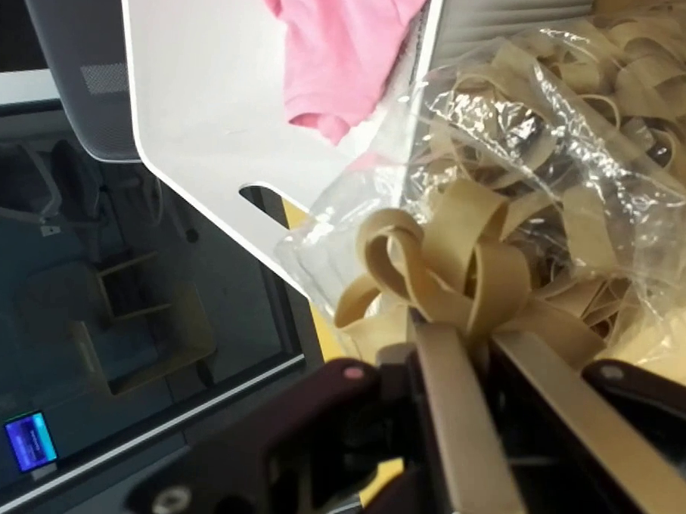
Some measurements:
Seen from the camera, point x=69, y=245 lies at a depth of 3.39 metres.
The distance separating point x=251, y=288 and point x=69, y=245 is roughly 1.36 metres.
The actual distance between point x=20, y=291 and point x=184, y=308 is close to 0.93 metres.
